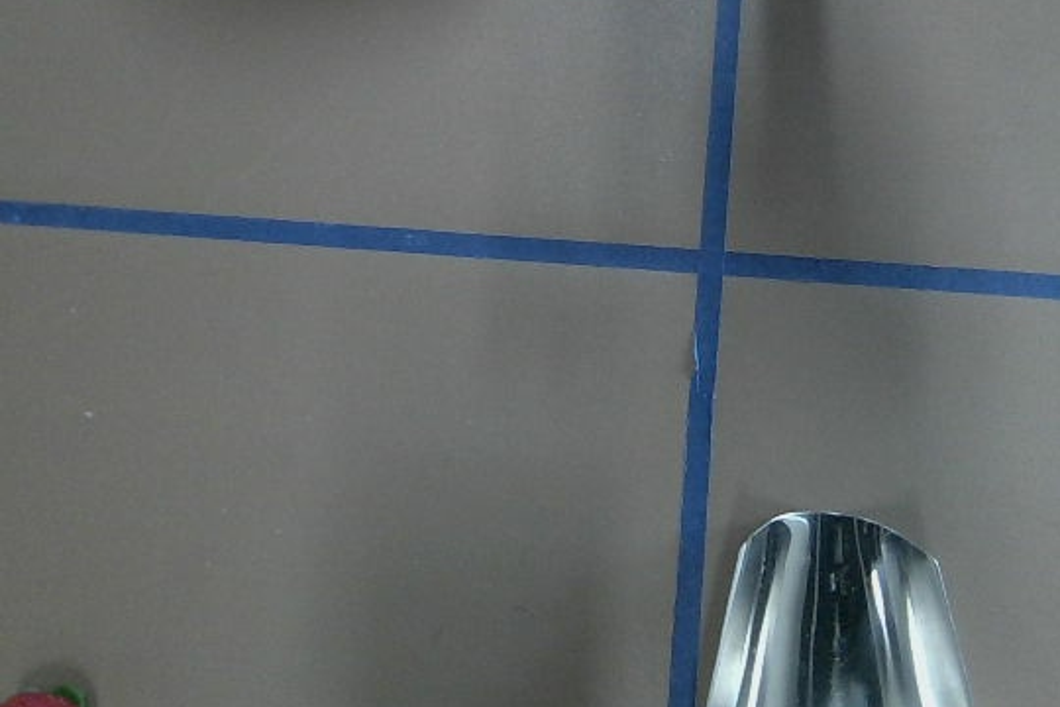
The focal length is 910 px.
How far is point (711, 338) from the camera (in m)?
0.359
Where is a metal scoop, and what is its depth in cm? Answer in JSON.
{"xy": [839, 666], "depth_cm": 31.9}
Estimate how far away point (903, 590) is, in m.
0.329
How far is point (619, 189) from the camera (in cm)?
37.1
